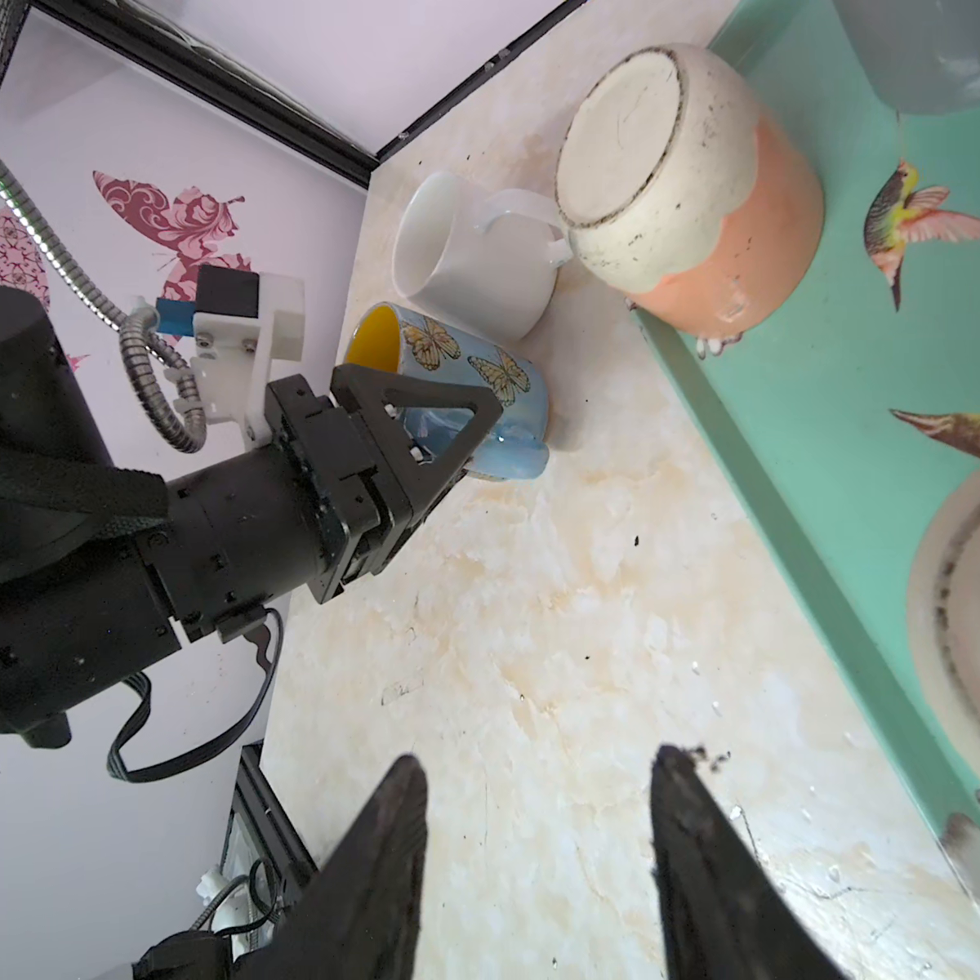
TCP lateral offset to the green tray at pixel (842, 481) (mm; count right as positive):
+128
the mug at pixel (477, 253) sideways distance from gripper (mm; positive means right):
-31
forward distance from the fingertips along the gripper's pointing direction to the mug at pixel (477, 253) (mm):
298
depth of the green tray (mm):
223
